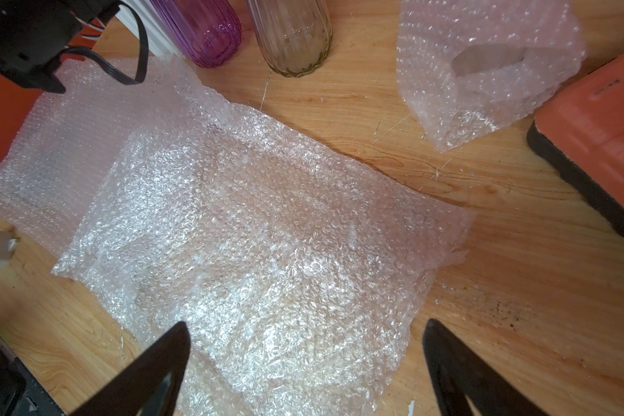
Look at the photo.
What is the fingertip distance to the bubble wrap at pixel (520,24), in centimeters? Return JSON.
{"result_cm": 20.0}
